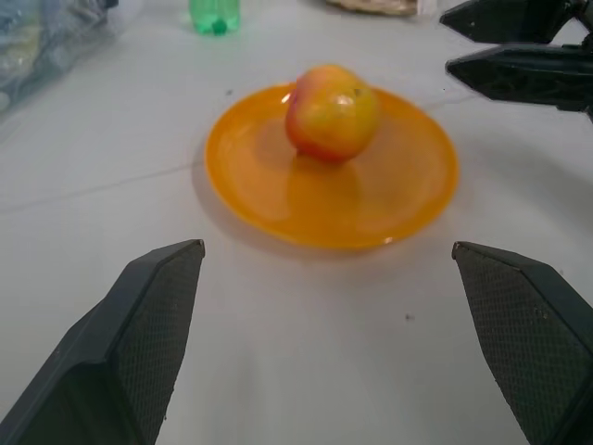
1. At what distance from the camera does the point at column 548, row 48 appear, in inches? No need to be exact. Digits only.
7
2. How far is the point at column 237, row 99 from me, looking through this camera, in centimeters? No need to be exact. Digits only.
37
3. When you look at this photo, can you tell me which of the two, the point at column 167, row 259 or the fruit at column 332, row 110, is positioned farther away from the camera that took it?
fruit at column 332, row 110
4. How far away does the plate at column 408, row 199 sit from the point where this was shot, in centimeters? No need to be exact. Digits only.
27
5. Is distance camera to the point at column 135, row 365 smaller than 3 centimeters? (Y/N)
N
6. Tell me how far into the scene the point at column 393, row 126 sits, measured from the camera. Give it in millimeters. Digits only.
330
